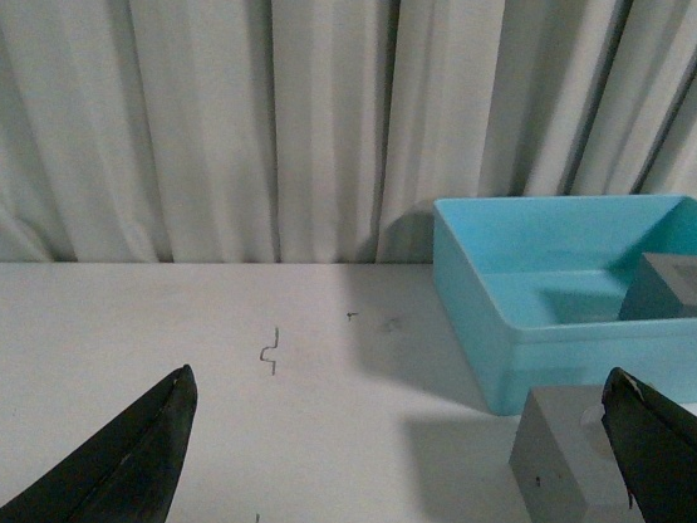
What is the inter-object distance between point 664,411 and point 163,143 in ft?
1.765

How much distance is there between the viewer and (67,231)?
0.604 metres

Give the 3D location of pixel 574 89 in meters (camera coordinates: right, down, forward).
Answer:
(0.236, -0.179, 0.525)

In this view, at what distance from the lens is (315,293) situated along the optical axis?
0.582 meters

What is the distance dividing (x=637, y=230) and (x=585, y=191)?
0.088 m

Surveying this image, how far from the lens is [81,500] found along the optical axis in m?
0.064

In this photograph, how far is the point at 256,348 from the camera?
1.638 ft

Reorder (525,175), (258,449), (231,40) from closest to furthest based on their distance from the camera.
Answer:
(258,449) < (231,40) < (525,175)

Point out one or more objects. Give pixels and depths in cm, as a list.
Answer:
- round-recess cube [564, 468]: 29.6 cm

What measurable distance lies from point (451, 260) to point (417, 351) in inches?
3.82

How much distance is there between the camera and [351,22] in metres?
0.478

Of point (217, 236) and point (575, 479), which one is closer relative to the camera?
point (575, 479)

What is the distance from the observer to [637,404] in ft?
0.292

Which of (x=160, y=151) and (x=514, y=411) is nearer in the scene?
(x=514, y=411)

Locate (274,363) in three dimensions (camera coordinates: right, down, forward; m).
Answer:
(-0.071, 0.098, 0.480)

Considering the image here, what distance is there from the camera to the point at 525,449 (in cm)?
35.4

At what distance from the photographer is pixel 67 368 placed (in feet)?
1.535

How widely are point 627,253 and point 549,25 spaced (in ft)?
0.976
